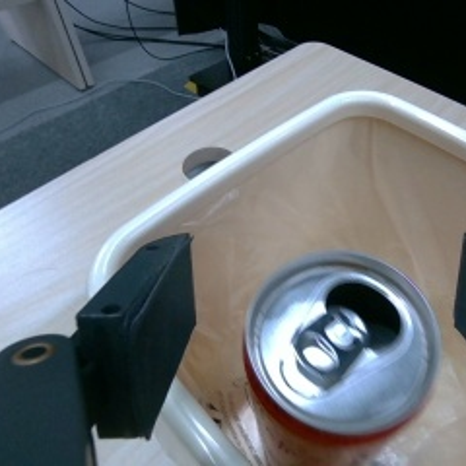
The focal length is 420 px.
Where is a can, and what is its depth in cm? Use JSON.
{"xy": [342, 336], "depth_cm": 11.6}
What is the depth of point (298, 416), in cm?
10.3
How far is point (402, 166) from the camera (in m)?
0.20
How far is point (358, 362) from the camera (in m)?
0.11
